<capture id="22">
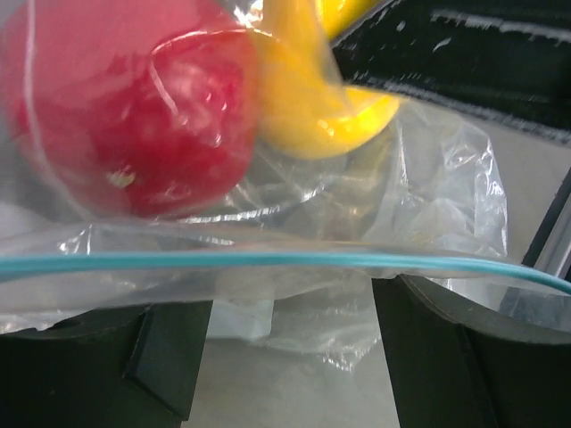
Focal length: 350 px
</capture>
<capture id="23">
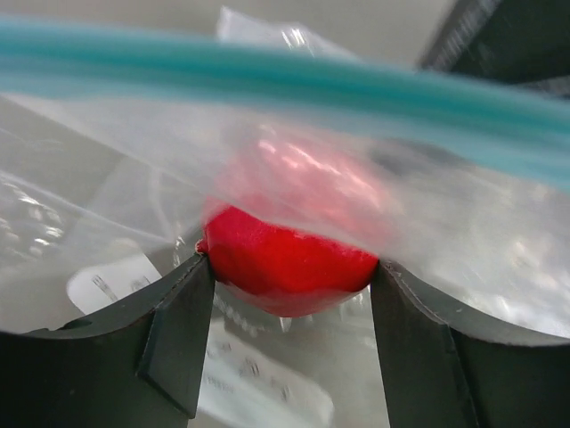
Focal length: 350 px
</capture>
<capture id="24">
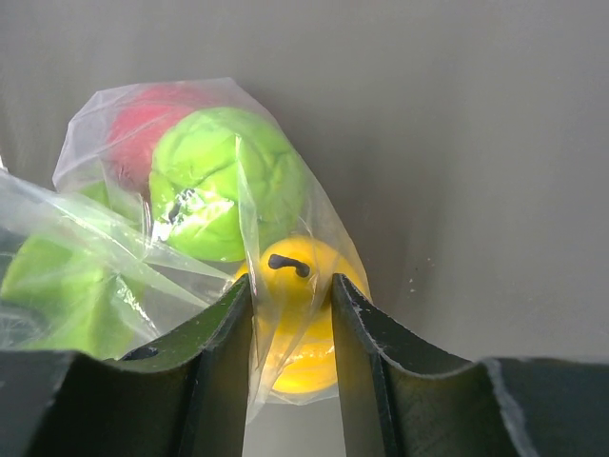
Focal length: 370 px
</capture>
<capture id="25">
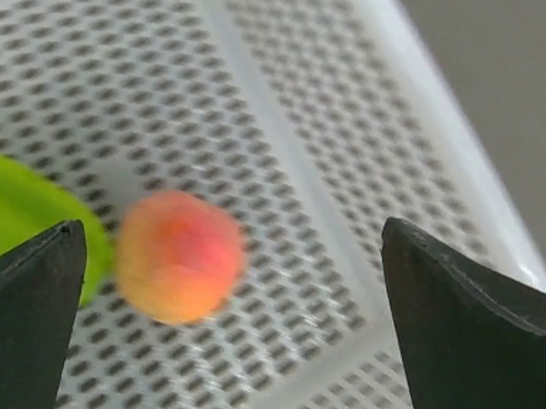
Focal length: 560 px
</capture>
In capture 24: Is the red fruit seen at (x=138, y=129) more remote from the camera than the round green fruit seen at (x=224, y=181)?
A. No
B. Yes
B
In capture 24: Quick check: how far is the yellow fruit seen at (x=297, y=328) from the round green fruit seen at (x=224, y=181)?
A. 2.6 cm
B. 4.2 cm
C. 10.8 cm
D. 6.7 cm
D
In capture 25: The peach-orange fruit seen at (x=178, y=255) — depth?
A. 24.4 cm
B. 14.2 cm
A
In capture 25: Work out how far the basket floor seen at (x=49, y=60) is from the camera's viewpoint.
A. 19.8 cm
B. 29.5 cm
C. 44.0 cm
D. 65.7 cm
B
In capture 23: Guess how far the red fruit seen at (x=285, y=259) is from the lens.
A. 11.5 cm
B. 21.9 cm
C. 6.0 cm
A
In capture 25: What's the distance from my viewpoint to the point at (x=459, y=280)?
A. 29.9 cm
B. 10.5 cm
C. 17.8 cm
B
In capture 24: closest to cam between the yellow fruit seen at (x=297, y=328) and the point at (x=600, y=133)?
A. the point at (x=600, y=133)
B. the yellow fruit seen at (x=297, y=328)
B
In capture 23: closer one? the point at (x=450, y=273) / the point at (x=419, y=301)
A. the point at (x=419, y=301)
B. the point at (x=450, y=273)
A
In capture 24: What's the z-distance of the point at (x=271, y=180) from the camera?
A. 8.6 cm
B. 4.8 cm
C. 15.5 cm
C
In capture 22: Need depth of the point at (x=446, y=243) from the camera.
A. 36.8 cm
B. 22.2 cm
B
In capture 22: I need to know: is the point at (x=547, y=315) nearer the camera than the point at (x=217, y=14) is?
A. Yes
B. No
B
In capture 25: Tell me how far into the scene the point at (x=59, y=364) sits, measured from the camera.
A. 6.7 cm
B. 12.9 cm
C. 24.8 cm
B
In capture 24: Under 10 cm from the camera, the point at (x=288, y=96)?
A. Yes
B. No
B
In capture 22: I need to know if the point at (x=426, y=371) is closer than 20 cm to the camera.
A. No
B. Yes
B
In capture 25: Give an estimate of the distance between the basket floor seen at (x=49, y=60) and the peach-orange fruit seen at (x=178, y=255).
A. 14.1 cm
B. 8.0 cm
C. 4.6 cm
A
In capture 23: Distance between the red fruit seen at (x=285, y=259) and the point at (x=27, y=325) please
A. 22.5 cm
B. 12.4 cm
B
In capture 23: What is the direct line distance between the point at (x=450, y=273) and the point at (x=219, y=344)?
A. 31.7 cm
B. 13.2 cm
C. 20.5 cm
B
